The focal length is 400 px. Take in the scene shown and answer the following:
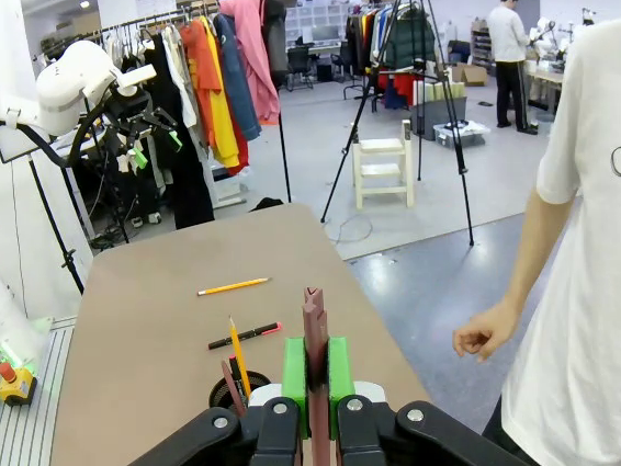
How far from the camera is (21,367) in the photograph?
2.457ft

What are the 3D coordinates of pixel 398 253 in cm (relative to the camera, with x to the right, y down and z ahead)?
(55.3, 12.8, 245.7)

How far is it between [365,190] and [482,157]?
5.066ft

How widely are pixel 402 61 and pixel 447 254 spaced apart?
2812 millimetres

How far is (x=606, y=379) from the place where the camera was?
0.37m

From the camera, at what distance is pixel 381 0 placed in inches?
229.17

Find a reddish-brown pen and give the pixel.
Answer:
(315, 319)

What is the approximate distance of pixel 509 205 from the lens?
2822 mm

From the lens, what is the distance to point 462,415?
56.78 inches

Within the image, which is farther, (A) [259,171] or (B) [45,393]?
(A) [259,171]

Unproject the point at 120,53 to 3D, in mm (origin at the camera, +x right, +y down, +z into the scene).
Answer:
(-963, -926, 1732)

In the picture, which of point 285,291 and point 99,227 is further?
point 99,227

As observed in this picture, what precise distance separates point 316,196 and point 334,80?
14.201 ft

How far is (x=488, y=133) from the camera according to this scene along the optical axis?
159.15 inches

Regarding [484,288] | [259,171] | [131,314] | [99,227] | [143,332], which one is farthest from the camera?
[259,171]

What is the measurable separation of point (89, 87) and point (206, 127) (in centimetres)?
125.3

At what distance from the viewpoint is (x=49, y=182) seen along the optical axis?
1.75 meters

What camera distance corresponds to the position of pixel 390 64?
14.025 ft
